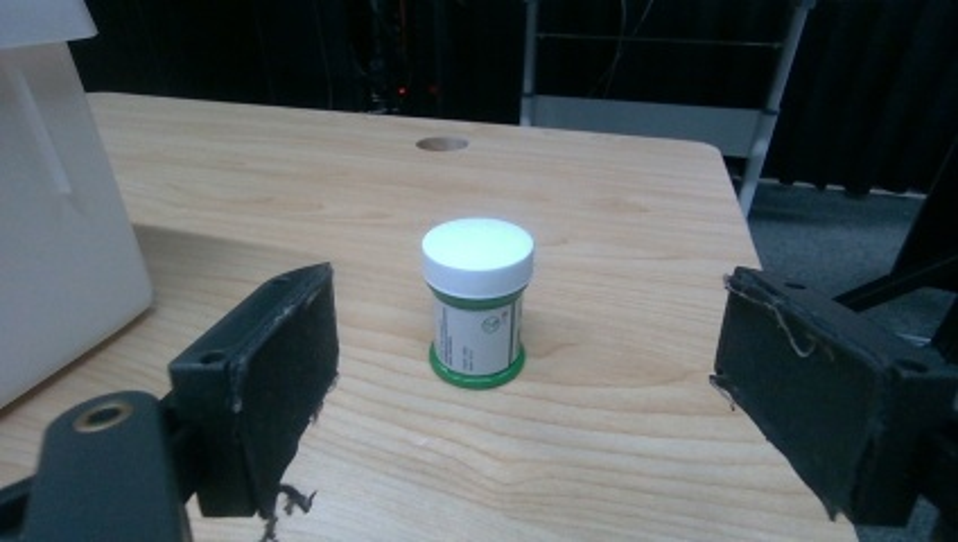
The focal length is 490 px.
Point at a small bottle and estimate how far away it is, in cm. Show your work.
Pixel: (477, 249)
Edge pixels: (477, 220), (477, 387)
Size in the image = 387 - 220 = 167 px
Actual size ~ 6.3 cm
Depth = focal length * actual size / size in the image = 490 * 6.3 / 167 = 18.5 cm
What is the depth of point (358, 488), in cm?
14.9
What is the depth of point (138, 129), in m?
0.498
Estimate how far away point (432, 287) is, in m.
0.172
